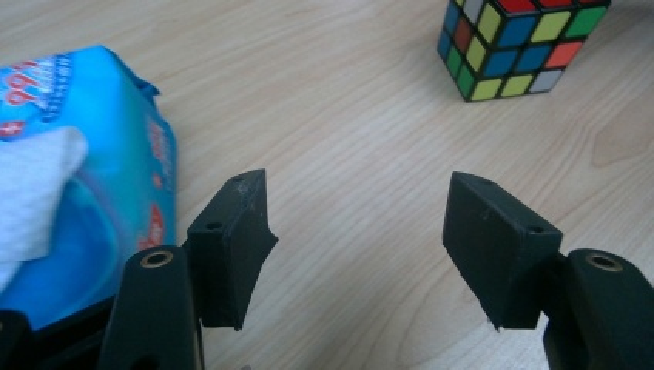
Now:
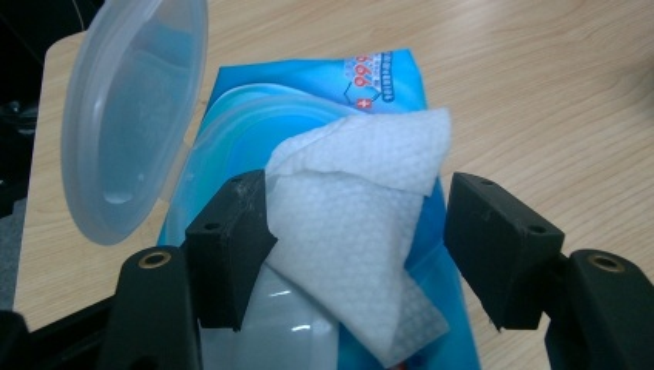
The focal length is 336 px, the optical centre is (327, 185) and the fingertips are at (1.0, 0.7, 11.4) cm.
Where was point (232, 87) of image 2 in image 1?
out of view
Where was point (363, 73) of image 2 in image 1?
[22, 85]
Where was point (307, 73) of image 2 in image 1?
out of view
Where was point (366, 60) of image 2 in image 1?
[28, 67]
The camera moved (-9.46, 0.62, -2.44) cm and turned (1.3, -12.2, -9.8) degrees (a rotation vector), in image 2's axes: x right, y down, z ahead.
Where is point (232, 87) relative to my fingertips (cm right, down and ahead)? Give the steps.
In image 1: out of view, so can't triangulate
Estimated depth ~ 17.0 cm
Right of the camera = (x - centre x) * depth / focal length = (232 - 327) * 17.0 / 336 = -4.8 cm
Down from the camera = (y - centre y) * depth / focal length = (87 - 185) * 17.0 / 336 = -5.0 cm
From the fingertips = (right, down, depth) - fingertips = (-4.8, -5.0, 17.0) - (1.0, 0.7, 11.4) = (-5.8, -5.7, 5.6) cm
If I closed now, would that point be between the fingertips? no
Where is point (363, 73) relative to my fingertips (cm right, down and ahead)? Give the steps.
In image 1: (22, 85)
Lens distortion: small
With the camera's turn undone = (22, 85) rotated by (-1.3, 12.2, 9.8) degrees = (151, 69)
Disparity in x = 151 - 363 = -212 px
Pixels from centre = 151 - 327 = -176 px
Depth = (focal length * move right - pixels from centre * move ahead) / disparity = (336 * (-9.46) - (-176) * (-2.44)) / (-212) = (-3178.56 - 429.44) / (-212) = -3608 / (-212) = 17.0 cm
Right of the camera = (x - centre x) * depth / focal length = (363 - 327) * 17.0 / 336 = 1.8 cm
Down from the camera = (y - centre y) * depth / focal length = (73 - 185) * 17.0 / 336 = -5.7 cm
From the fingertips = (right, down, depth) - fingertips = (1.8, -5.7, 17.0) - (1.0, 0.7, 11.4) = (0.8, -6.4, 5.6) cm
If I closed now, would that point be between the fingertips? no
